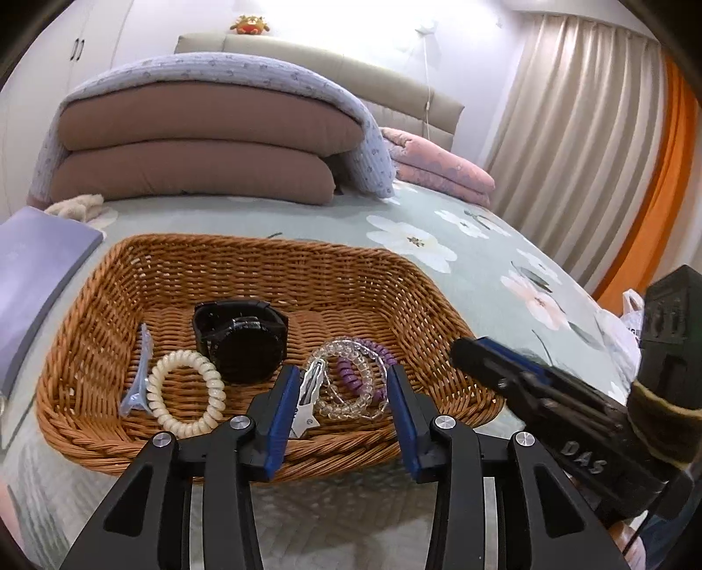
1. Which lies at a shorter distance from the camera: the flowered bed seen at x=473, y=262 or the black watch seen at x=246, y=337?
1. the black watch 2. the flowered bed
1
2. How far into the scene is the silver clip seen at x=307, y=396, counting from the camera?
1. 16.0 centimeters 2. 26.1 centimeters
1
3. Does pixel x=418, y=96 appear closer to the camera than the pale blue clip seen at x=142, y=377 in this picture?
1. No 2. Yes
1
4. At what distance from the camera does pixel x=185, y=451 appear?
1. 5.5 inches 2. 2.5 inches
2
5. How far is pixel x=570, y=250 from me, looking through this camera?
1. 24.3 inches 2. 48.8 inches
2
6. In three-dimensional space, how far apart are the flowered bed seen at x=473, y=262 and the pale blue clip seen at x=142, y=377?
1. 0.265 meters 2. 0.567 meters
2
